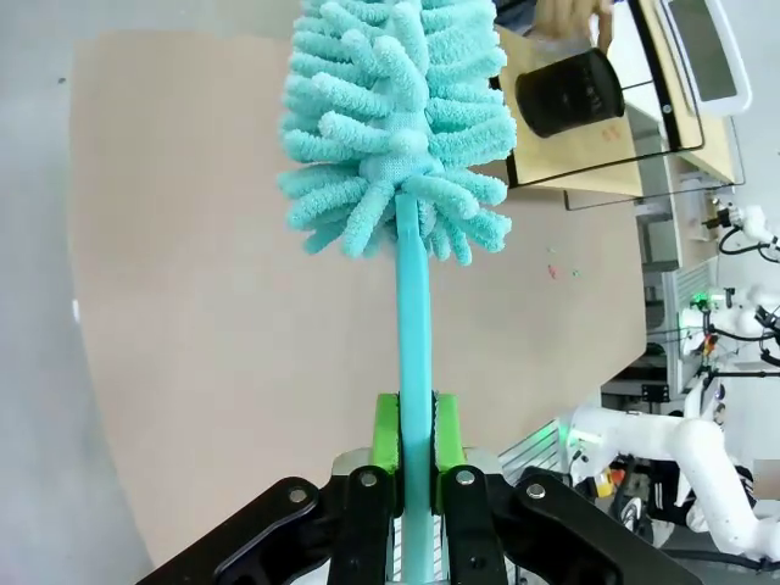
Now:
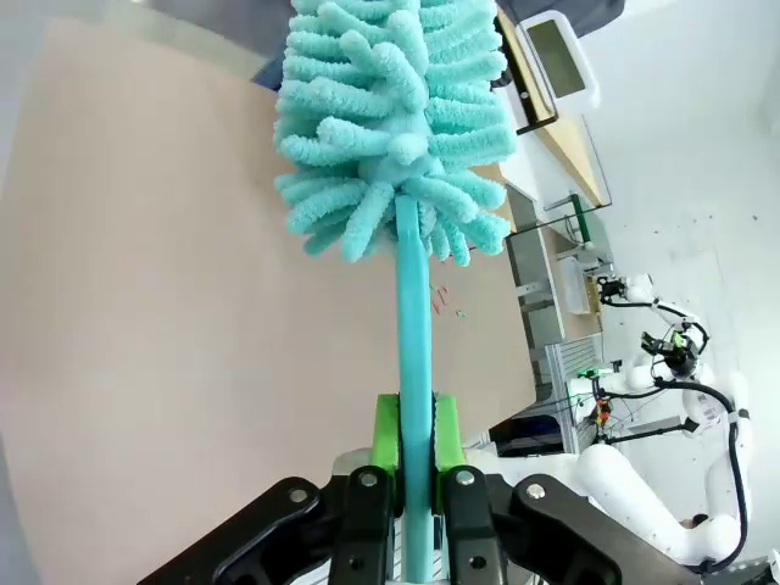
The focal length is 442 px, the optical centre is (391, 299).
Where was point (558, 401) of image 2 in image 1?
[668, 331]
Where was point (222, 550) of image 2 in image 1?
on the gripper
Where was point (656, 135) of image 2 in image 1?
out of view
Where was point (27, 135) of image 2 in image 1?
[87, 190]
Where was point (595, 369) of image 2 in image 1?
[708, 297]
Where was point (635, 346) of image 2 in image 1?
[750, 273]
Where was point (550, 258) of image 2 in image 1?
[673, 181]
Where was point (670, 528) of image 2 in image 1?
[743, 515]
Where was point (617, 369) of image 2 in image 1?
[729, 300]
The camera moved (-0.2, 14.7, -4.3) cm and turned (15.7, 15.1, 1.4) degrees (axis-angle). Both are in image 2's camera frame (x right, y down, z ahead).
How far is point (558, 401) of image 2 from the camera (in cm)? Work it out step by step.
Same point in image 1: (668, 331)
Lens distortion: too large to triangulate
Estimated depth ≈ 197.9 cm
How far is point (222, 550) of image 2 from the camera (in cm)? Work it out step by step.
Same point in image 1: it moves with the camera, so can't triangulate
Estimated depth ≈ 7.9 cm
